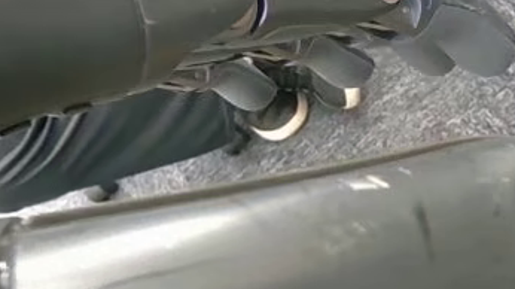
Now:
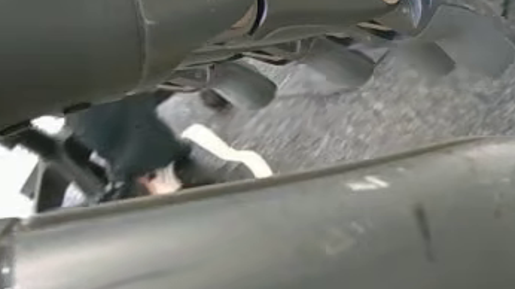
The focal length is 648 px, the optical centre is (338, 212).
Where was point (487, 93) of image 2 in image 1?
out of view
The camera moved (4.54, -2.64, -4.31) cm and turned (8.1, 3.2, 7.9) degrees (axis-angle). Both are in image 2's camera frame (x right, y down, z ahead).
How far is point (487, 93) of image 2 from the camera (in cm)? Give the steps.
Same point in image 1: out of view, so can't triangulate
Estimated depth ≈ 88.2 cm
